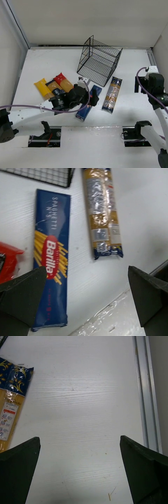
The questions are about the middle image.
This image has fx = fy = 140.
TCP advance needed to reach the dark blue spaghetti box at column 51, row 259 = 7.4 centimeters.
sideways move to the dark blue spaghetti box at column 51, row 259 = 6.9 centimeters left.
